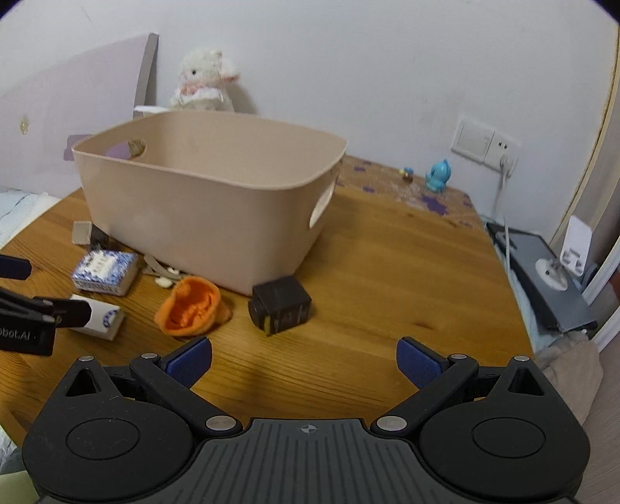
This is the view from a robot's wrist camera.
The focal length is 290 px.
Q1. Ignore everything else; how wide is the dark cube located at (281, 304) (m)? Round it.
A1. About 0.05 m

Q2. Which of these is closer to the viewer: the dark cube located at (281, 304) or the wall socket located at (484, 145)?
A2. The dark cube

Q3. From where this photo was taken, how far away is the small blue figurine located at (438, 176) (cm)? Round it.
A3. About 54 cm

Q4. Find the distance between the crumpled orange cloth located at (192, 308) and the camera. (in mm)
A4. About 220 mm

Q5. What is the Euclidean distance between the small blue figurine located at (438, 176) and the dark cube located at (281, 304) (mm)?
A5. About 488 mm

